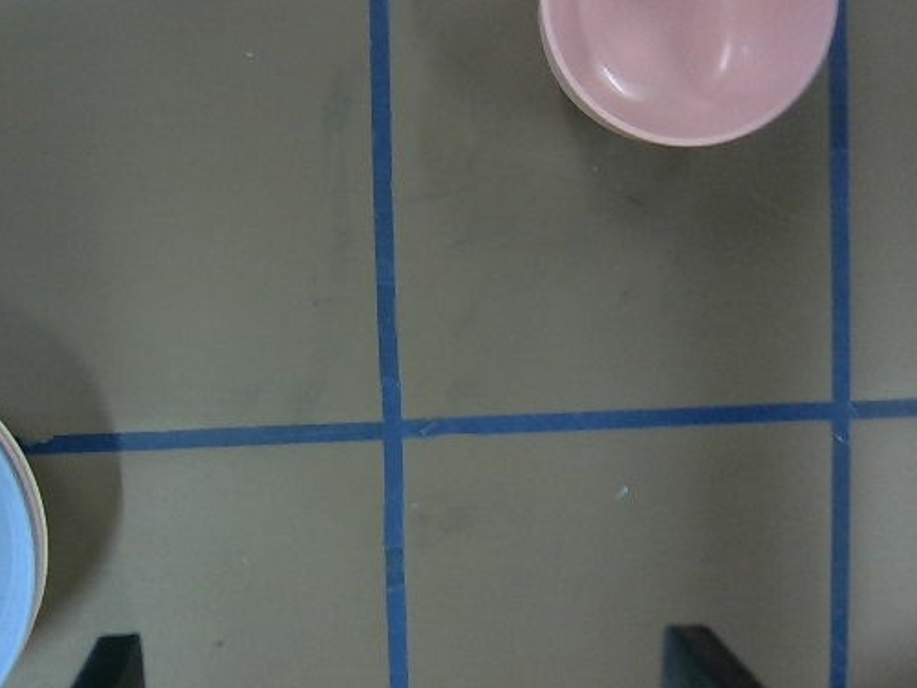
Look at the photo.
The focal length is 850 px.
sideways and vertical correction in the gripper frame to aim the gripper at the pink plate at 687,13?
right: 168 millimetres, up: 195 millimetres
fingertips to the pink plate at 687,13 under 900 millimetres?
yes
